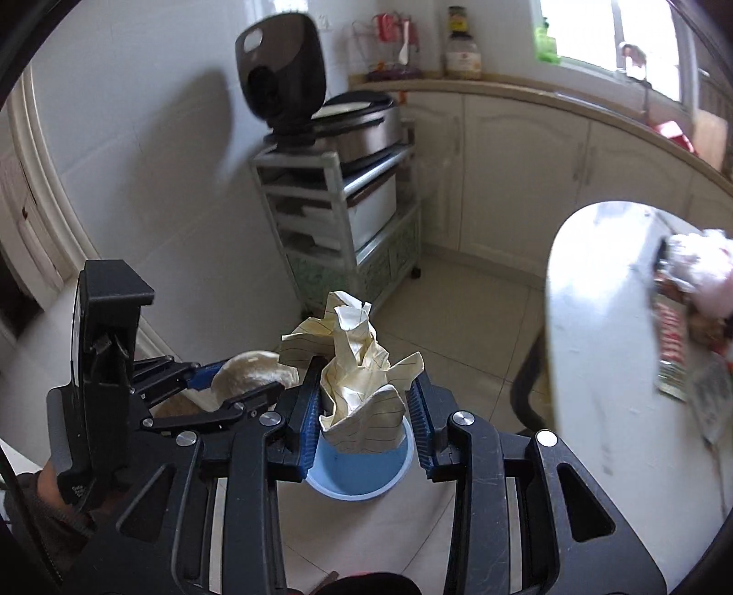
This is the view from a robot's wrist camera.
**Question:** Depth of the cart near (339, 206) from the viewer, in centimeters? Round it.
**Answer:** Maybe 68 cm.

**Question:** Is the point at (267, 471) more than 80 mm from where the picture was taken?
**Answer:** No

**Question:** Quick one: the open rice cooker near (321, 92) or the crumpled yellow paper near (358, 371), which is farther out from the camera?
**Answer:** The open rice cooker is the more distant one.

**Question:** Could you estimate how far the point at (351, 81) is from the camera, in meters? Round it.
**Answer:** Approximately 0.88 m.

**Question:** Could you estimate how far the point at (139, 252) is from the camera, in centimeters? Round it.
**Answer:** It's about 52 cm away.

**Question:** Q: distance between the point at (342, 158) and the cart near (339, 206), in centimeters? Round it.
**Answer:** Looks like 12 cm.

